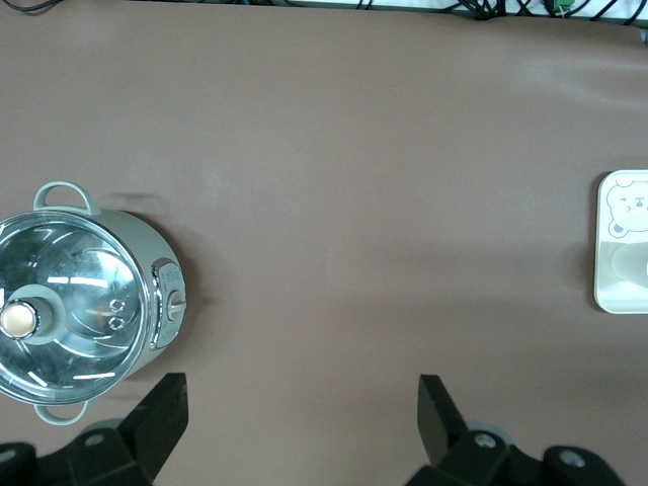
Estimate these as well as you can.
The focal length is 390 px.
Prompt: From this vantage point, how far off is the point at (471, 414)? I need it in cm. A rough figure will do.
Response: About 62 cm.

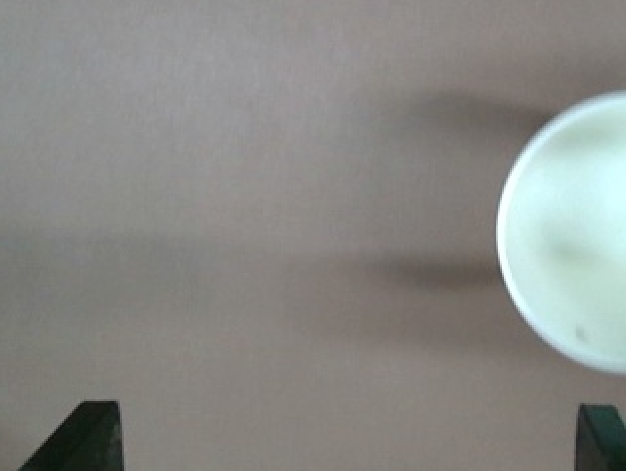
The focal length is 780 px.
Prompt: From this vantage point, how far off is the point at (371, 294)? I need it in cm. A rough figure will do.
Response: About 31 cm.

